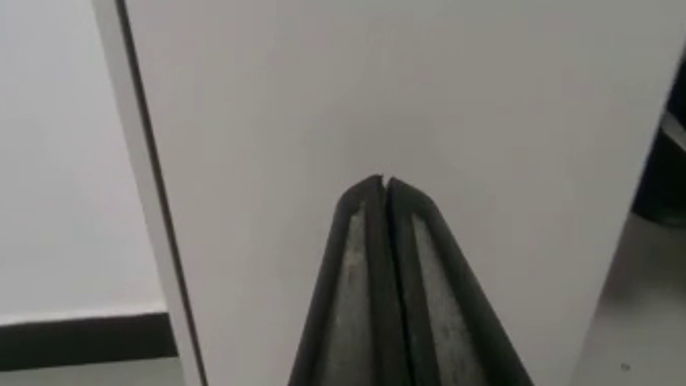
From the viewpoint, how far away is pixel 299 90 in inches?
10.54

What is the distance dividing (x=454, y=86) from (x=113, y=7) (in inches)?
5.30

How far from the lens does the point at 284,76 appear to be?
26.3 centimetres

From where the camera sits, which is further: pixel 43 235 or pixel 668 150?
pixel 43 235

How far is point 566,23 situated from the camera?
0.883 ft

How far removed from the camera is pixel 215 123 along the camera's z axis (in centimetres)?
27.0

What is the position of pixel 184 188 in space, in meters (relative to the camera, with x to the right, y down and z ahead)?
(-0.068, -0.001, 0.287)

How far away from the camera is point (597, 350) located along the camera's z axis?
1.879 ft

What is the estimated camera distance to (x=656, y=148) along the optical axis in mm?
440

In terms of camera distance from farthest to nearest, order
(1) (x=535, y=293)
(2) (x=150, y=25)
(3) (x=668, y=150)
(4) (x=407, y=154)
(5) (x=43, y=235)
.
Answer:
(5) (x=43, y=235), (3) (x=668, y=150), (1) (x=535, y=293), (4) (x=407, y=154), (2) (x=150, y=25)

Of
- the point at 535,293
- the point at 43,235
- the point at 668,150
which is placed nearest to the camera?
the point at 535,293

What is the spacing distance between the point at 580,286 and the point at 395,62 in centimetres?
17.5

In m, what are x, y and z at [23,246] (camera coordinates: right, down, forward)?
(-0.305, 0.051, 0.629)

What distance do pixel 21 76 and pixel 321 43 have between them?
1.225 ft

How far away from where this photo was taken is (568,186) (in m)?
0.319

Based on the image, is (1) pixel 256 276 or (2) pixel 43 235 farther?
(2) pixel 43 235

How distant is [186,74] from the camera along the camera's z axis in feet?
0.839

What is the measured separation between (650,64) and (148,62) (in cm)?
20.4

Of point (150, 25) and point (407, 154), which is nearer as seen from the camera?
point (150, 25)

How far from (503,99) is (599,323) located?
1.248ft

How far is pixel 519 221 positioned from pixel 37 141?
16.78 inches

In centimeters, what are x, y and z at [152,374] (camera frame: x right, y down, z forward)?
(-20.7, 19.6, 70.9)

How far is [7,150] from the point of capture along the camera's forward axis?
56.9 cm
